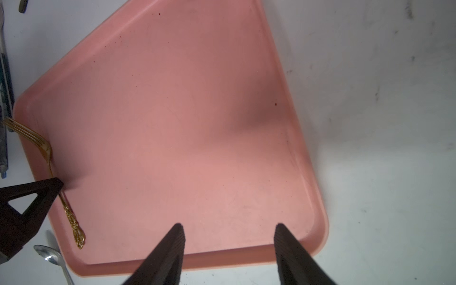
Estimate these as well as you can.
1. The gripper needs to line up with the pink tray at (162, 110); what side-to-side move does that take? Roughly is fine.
0.07 meters left.
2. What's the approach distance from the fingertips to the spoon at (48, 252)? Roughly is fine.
0.10 meters.
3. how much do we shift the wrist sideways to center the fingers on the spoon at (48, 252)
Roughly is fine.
0.32 meters left.
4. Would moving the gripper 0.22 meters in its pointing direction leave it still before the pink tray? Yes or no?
No.
